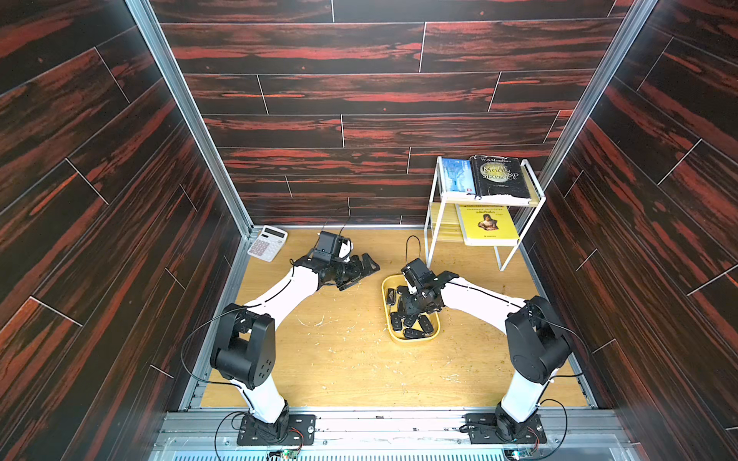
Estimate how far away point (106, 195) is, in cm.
59.7
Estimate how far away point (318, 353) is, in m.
0.894
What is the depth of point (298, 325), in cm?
95.3
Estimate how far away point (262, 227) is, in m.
1.191
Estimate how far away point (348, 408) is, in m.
0.798
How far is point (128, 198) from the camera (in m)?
0.651
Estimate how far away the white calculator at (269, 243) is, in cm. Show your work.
True span ≈ 14.8 cm
Opposite edges: (259, 258), (279, 228)
Span in pixels = √((279 - 259)² + (258 - 228)²) = 36 px
Focal length ≈ 280 px
Depth = focal length · true span / span in pixels = 280 · 14.8 / 36 = 115.1 cm
